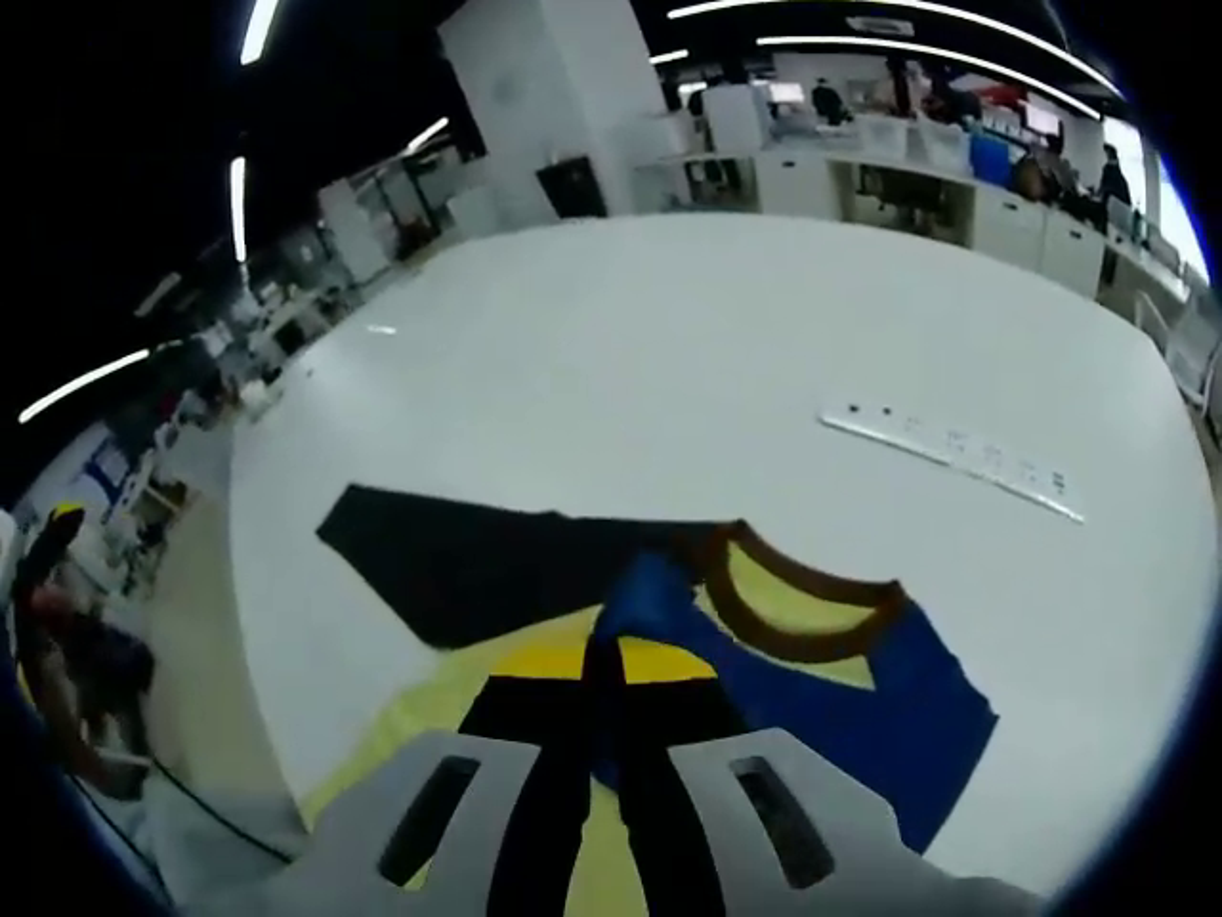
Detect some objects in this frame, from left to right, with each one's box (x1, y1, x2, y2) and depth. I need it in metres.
- computer monitor: [273, 321, 307, 357], 3.832 m
- white cabinet: [317, 180, 391, 285], 4.082 m
- white cabinet: [447, 185, 500, 239], 1.653 m
- white cabinet: [754, 151, 840, 220], 1.534 m

